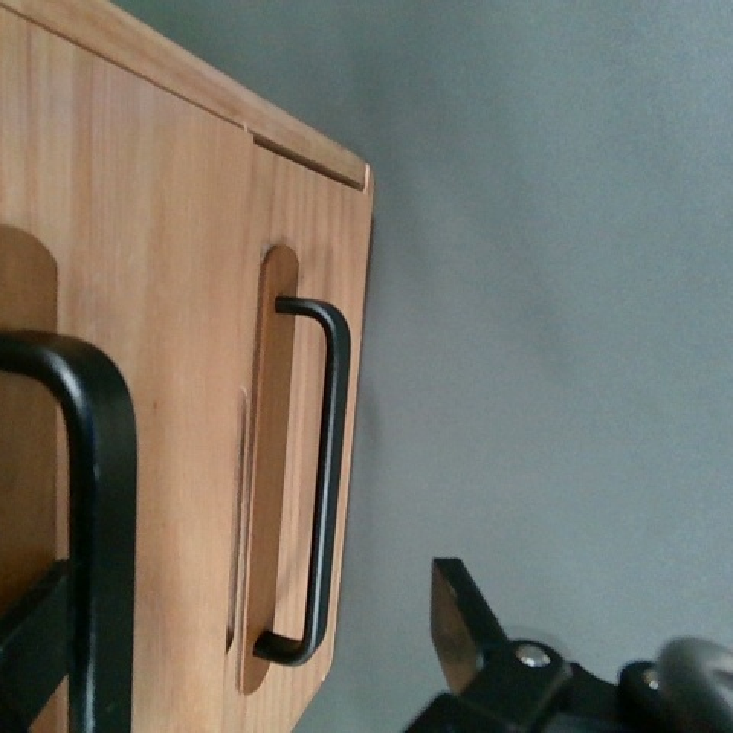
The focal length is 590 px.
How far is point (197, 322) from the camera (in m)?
0.200
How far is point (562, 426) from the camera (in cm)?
33.3
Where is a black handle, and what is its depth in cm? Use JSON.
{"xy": [89, 388], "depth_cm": 11.3}
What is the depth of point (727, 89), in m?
0.283
